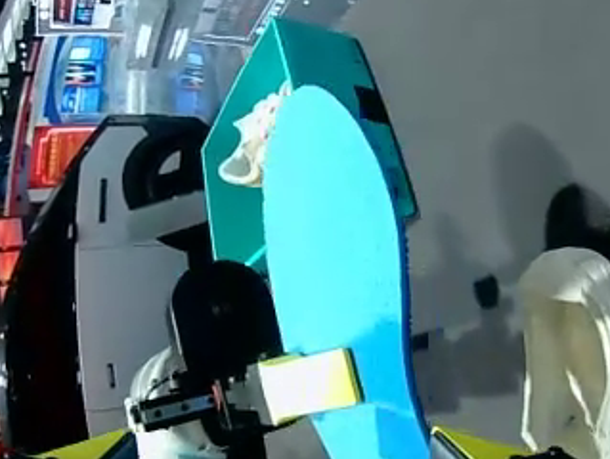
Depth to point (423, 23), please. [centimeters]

Roughly 45.5 cm from the viewpoint.

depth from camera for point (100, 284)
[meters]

Approximately 2.350 m.

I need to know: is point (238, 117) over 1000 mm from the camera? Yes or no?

No

